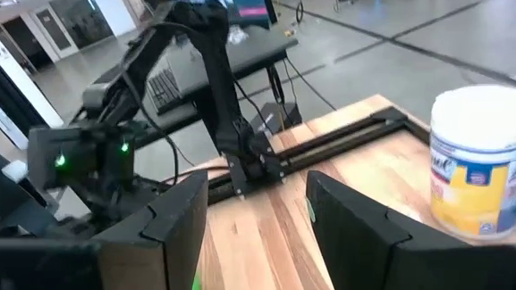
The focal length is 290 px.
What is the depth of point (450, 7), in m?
3.22
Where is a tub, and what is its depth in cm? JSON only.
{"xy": [473, 162], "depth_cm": 36.7}
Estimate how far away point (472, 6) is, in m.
3.05
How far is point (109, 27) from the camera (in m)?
5.38
